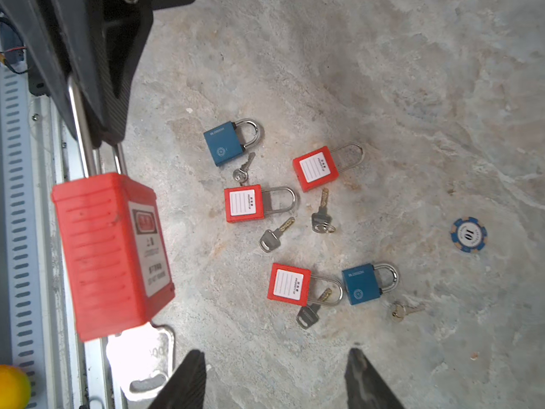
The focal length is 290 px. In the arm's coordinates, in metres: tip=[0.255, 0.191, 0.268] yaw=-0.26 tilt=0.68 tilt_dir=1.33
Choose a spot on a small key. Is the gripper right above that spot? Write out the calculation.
Small key: at (269, 241)
Spot straight below the gripper: (267, 296)
Gap right in the picture ≈ 0.003 m
Gap up in the picture ≈ 0.060 m
Picture right, in the arm's axes = (cos(yaw), sin(yaw)) = (cos(-0.26), sin(-0.26)) = (0.966, -0.257)
Picture up, in the arm's axes = (-sin(yaw), cos(yaw)) = (0.257, 0.966)
Move = gap right × picture right + gap up × picture up = 0.003 × (0.966, -0.257) + 0.060 × (0.257, 0.966) = (0.018, 0.057) m
Target = tip + move = (0.255, 0.191) + (0.018, 0.057) = (0.273, 0.248) m
Length of the move = √(0.018² + 0.057²) = 0.060 m
Lined up (within 0.02 m)? 0.060 ≥ 0.02, so no
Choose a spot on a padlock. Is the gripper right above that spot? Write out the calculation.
Padlock: at (117, 264)
Spot straight below the gripper: (267, 296)
Gap right in the picture ≈ -0.043 m
Gap up in the picture ≈ 0.031 m
Picture right, in the arm's axes = (cos(yaw), sin(yaw)) = (cos(-0.26), sin(-0.26)) = (0.966, -0.257)
Picture up, in the arm's axes = (-sin(yaw), cos(yaw)) = (0.257, 0.966)
Move = gap right × picture right + gap up × picture up = -0.043 × (0.966, -0.257) + 0.031 × (0.257, 0.966) = (-0.034, 0.041) m
Target = tip + move = (0.255, 0.191) + (-0.034, 0.041) = (0.221, 0.232) m
Length of the move = √((-0.034)² + 0.041²) = 0.053 m
Lined up (within 0.02 m)? 0.053 ≥ 0.02, so no
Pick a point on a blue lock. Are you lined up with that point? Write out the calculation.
Blue lock: at (360, 276)
Spot straight below the gripper: (267, 296)
Gap right in the picture ≈ 0.107 m
Gap up in the picture ≈ 0.020 m
Picture right, in the arm's axes = (cos(yaw), sin(yaw)) = (cos(-0.26), sin(-0.26)) = (0.966, -0.257)
Picture up, in the arm's axes = (-sin(yaw), cos(yaw)) = (0.257, 0.966)
Move = gap right × picture right + gap up × picture up = 0.107 × (0.966, -0.257) + 0.020 × (0.257, 0.966) = (0.109, -0.008) m
Target = tip + move = (0.255, 0.191) + (0.109, -0.008) = (0.364, 0.183) m
Length of the move = √(0.109² + (-0.008)²) = 0.109 m
Lined up (within 0.02 m)? 0.109 ≥ 0.02, so no
